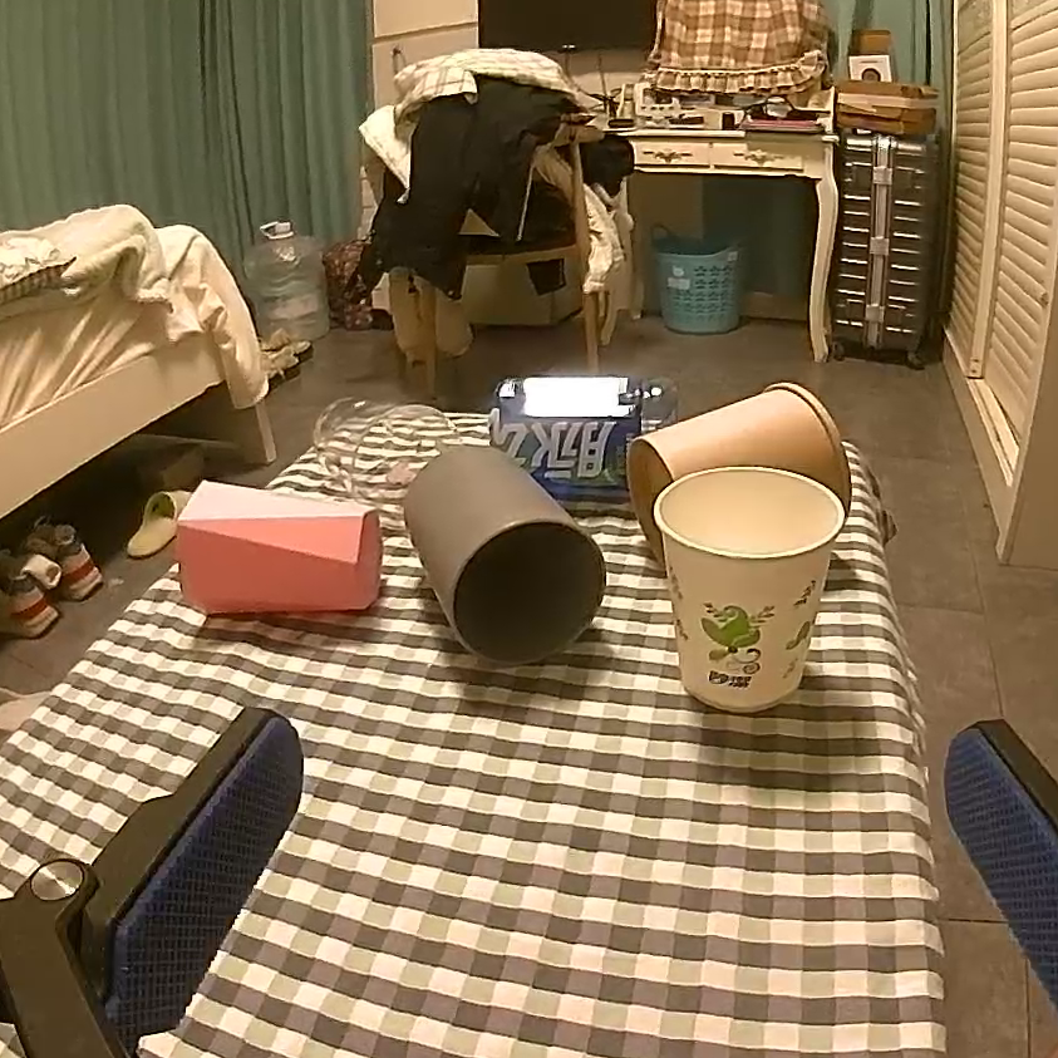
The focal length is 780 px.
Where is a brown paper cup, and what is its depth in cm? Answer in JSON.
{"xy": [777, 426], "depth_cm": 37.7}
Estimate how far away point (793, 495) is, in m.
0.310
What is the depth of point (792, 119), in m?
2.094
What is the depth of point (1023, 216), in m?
1.497
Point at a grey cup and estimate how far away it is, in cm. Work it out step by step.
Position in the image: (518, 579)
Edge pixels: (415, 478), (575, 638)
Size in pixels = √((575 − 415)² + (638 − 478)²) = 226 px
True size ≈ 10.9 cm
Distance = focal length × true size / size in pixels = 780 × 10.9 / 226 = 37.6 cm
